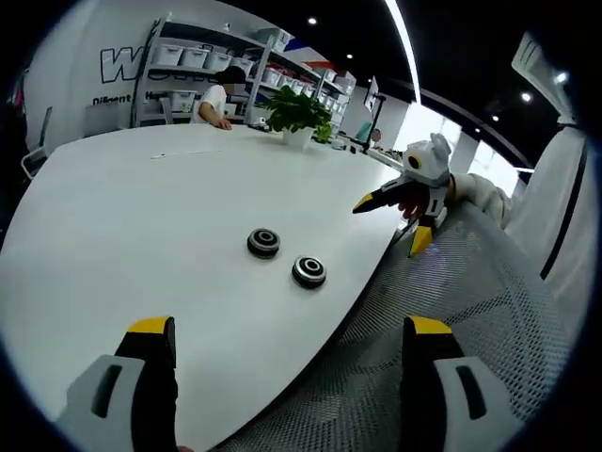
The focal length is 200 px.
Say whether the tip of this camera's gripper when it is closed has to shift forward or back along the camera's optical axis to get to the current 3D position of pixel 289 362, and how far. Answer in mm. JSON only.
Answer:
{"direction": "forward", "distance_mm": 38}

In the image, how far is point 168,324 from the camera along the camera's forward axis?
8.3 centimetres

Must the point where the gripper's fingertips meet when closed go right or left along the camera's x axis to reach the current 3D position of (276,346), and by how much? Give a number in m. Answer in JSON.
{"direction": "left", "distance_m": 0.023}

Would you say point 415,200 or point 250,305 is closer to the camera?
point 250,305

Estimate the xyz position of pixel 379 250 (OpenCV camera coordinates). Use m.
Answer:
(0.161, 0.040, 0.365)

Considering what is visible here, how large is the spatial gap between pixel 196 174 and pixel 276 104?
61.3 centimetres

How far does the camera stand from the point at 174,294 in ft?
0.561

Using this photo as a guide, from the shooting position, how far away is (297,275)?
0.775ft

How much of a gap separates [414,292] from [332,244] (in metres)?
0.157

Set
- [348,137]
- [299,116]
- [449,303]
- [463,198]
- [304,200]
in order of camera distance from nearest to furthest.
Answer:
[449,303] < [463,198] < [304,200] < [299,116] < [348,137]

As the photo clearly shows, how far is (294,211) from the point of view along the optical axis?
389mm

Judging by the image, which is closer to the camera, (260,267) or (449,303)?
(449,303)

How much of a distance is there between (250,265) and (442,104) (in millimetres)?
5977

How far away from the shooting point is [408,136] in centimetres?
435.8

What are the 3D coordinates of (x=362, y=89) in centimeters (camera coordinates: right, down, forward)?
(184.8, -393.0, 437.8)

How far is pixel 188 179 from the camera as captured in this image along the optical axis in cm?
37.5

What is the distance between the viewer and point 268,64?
2332mm

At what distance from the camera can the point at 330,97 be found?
3543 millimetres

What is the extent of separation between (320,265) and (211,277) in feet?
0.447

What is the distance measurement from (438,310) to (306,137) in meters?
0.919

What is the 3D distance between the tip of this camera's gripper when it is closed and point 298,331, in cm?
8.3

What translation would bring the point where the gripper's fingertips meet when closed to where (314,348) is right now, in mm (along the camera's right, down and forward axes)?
(14, 60, 56)

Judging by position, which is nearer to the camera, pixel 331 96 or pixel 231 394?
pixel 231 394

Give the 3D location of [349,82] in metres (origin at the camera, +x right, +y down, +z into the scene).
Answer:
(1.163, -3.261, 3.421)

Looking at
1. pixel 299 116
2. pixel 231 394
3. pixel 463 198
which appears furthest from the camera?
pixel 299 116

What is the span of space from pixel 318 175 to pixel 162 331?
629 millimetres

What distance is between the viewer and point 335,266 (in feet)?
0.939
